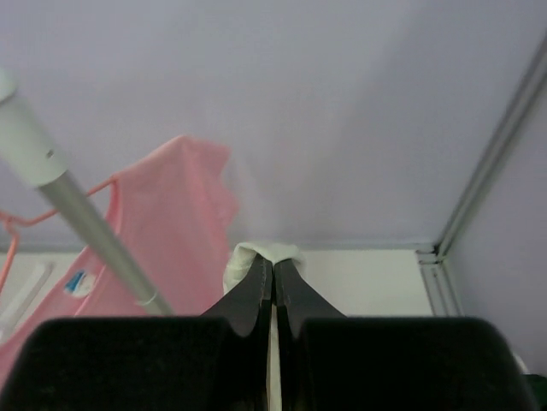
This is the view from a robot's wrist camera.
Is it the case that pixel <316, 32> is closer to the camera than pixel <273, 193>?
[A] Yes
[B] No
[A] Yes
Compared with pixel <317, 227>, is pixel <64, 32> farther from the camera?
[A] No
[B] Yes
[A] No
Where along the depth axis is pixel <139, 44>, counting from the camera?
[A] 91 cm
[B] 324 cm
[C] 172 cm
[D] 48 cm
[D] 48 cm
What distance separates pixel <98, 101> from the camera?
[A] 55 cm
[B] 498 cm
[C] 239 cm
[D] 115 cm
[A] 55 cm
